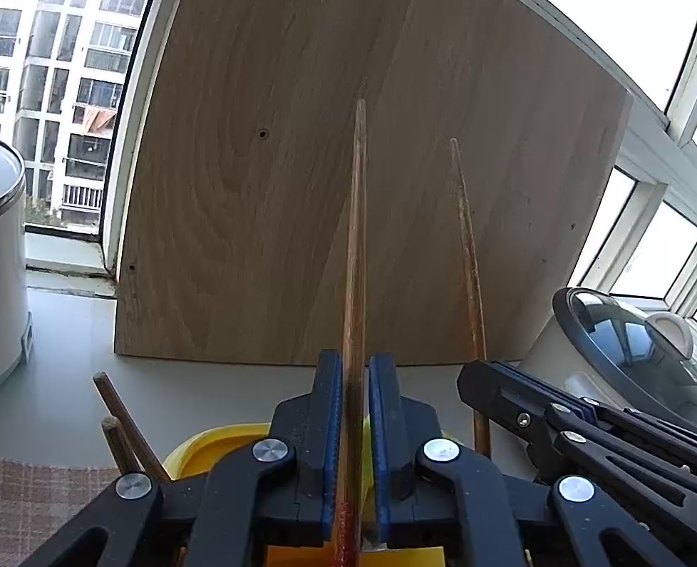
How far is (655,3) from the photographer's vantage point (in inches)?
20.63

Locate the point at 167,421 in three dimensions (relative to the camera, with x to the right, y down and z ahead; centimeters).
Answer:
(-13.9, 10.8, 30.7)

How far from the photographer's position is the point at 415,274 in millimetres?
432

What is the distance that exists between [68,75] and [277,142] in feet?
0.743

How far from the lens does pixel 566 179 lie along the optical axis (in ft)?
1.538

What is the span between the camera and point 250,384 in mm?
379

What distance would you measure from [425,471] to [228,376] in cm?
32.6

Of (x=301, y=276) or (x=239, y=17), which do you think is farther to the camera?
(x=301, y=276)

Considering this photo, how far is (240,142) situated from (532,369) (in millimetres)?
354

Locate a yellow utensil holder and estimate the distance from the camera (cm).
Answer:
(209,444), 15.4 cm

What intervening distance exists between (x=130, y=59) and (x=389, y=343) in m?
0.383

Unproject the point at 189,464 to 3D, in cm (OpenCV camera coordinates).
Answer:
(-5.8, 6.8, 14.5)

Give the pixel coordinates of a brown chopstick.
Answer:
[358,244]

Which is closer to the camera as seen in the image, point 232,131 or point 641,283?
point 232,131

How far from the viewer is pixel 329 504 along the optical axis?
0.073 m

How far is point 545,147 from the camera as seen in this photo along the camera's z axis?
43.2 cm

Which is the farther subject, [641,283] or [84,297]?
[641,283]

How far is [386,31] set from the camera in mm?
307

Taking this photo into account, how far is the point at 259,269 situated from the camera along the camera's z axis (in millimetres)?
359
